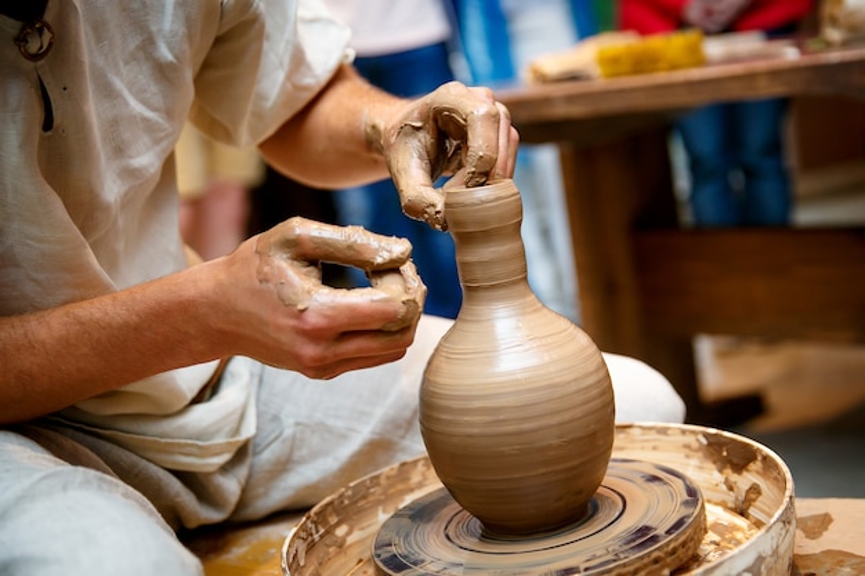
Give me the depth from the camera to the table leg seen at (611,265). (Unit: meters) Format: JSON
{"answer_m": 3.897}

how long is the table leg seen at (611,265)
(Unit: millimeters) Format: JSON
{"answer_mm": 660}

